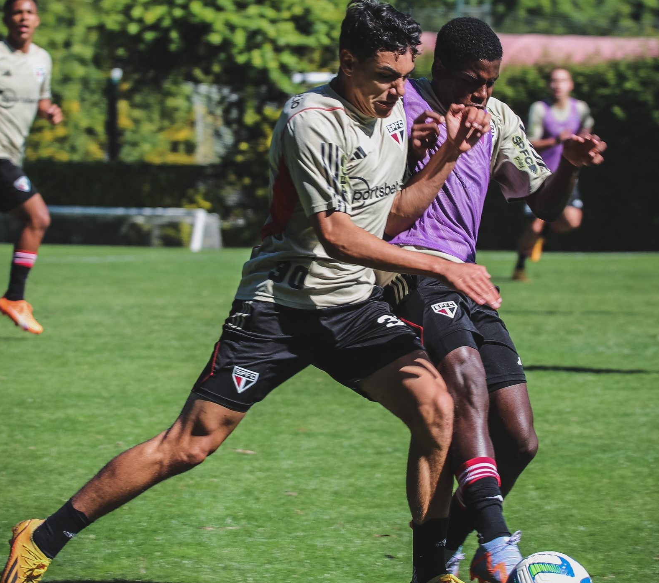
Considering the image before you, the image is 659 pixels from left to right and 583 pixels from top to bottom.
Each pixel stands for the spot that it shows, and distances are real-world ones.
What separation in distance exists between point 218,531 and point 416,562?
1768 mm

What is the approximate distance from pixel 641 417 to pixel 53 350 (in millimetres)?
5784

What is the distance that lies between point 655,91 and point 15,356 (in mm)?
24280

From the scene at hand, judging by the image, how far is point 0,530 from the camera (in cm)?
936

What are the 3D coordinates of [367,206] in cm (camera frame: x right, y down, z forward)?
(14, -31, 805)

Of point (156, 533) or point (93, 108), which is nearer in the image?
point (156, 533)

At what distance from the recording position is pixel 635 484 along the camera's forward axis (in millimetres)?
10967

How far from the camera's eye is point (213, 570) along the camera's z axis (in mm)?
8641

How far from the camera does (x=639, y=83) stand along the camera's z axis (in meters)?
39.8

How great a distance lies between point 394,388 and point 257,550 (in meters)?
1.52

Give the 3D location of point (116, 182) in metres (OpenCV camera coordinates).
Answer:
(-4.38, -2.24, 45.38)

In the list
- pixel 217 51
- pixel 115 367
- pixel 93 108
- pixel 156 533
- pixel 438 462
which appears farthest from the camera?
pixel 93 108

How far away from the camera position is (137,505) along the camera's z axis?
10.3 meters

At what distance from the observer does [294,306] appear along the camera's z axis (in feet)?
26.1

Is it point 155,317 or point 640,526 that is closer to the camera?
point 640,526

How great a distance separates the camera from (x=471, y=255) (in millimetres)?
8937

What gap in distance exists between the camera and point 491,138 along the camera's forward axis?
9187 mm

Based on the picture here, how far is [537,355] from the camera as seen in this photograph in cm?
1817

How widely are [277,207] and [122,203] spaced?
3772 cm

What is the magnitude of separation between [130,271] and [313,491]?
19.6 metres

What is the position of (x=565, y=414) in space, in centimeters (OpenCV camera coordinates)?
(151, 78, 1410)

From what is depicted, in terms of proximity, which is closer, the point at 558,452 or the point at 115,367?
the point at 558,452

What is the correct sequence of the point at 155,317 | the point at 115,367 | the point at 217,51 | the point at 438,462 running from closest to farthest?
the point at 438,462 < the point at 115,367 < the point at 155,317 < the point at 217,51
